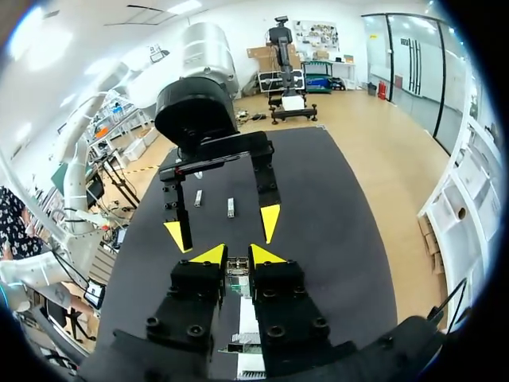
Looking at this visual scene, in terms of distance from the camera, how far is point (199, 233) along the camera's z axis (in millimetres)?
374

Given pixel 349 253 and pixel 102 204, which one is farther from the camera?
pixel 102 204

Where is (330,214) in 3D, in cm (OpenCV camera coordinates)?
(19.2, 6.3, 33.4)

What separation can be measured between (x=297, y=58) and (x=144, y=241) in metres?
3.205

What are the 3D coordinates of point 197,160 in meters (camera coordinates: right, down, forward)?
(-0.051, -0.028, 0.181)

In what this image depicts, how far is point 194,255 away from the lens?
335 millimetres

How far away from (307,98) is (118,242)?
3.392 metres

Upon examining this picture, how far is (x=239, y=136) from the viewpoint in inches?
6.65

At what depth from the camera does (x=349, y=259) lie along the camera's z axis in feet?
0.828

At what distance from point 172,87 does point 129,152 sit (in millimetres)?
3096

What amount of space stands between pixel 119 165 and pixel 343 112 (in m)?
3.911

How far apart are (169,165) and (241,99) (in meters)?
3.392

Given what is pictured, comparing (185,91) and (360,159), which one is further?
(360,159)

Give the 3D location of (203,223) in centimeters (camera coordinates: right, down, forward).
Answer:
(-9.8, 9.4, 39.2)

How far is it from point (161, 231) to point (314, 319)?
437 mm

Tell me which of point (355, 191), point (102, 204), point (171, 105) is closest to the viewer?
point (171, 105)

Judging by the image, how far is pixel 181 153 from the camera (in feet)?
0.600

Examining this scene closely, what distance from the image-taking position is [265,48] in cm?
226.8

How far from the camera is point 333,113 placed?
2.131 metres

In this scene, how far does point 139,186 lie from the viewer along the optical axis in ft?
6.299

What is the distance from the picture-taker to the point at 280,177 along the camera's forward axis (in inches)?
17.53

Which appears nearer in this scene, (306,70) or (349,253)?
(349,253)

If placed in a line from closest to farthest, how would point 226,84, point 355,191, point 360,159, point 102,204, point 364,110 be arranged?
point 226,84
point 355,191
point 360,159
point 102,204
point 364,110
